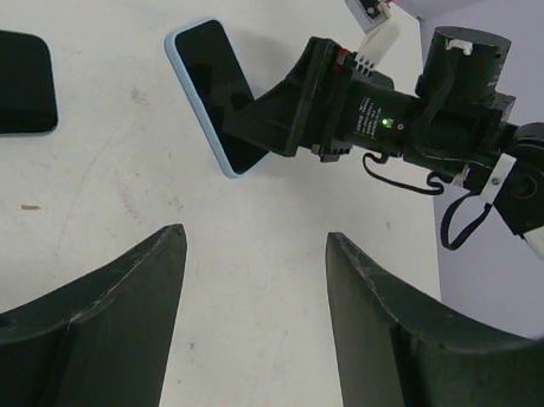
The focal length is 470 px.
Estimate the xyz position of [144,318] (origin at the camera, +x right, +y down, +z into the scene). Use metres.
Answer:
(-0.030, 0.027, 0.108)

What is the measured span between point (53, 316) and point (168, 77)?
0.368 meters

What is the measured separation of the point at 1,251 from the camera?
0.305m

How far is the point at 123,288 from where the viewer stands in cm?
9.5

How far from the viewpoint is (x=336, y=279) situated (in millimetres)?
130

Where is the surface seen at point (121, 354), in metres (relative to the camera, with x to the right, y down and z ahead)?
(-0.030, 0.030, 0.093)

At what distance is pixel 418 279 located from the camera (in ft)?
2.579

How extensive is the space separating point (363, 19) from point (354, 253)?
0.331m

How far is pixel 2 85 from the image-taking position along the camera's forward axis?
30.3 cm

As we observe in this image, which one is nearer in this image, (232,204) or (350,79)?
(350,79)

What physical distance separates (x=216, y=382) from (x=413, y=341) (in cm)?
40.6

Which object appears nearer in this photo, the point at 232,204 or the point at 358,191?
the point at 232,204

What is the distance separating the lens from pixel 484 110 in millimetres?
352

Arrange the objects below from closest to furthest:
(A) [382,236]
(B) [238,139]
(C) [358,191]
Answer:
(B) [238,139] < (C) [358,191] < (A) [382,236]

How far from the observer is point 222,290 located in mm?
451

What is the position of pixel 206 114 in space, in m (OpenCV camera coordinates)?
(-0.061, -0.084, 0.436)

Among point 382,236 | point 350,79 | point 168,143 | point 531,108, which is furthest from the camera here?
point 531,108

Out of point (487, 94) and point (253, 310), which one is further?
point (253, 310)

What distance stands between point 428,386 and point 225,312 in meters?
0.412

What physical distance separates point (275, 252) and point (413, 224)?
0.356 m

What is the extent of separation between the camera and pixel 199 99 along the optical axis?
1.418 ft

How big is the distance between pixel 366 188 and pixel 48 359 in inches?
24.92

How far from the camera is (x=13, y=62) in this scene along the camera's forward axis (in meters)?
0.309
